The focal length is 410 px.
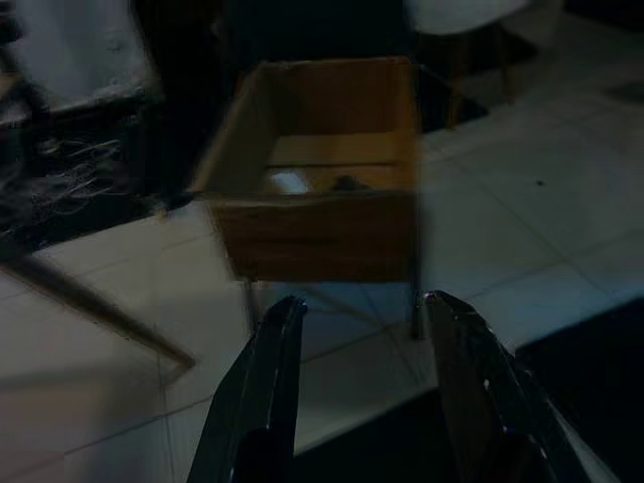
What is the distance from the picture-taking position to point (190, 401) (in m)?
0.900

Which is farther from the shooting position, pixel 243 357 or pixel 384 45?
pixel 384 45

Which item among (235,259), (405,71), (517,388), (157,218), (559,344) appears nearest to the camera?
(517,388)

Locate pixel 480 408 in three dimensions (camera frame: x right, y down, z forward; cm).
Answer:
(2.8, 3.1, 7.6)

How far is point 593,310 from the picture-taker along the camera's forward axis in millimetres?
978

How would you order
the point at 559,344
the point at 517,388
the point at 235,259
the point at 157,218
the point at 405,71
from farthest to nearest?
the point at 157,218, the point at 559,344, the point at 405,71, the point at 235,259, the point at 517,388

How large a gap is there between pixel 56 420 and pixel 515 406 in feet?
3.625

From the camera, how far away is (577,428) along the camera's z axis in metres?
0.804

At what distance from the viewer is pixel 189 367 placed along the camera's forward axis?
3.117 ft

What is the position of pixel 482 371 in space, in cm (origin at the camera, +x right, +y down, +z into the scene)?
(3.0, 2.5, 7.9)

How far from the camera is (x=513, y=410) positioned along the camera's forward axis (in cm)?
7.1

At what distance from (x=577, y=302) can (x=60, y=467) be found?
119.7 cm

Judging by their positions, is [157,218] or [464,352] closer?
[464,352]

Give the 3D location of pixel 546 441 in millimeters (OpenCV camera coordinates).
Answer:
(35, 32, 65)

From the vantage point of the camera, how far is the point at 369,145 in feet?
2.856

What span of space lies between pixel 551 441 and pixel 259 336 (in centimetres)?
5.5

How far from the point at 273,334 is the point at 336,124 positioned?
2.843ft

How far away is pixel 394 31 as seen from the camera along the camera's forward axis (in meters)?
0.812

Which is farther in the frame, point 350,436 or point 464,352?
point 350,436

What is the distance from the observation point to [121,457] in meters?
0.835

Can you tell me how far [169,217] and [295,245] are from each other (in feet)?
3.026

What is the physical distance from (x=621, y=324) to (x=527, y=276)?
0.221 metres

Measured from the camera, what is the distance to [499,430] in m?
0.070
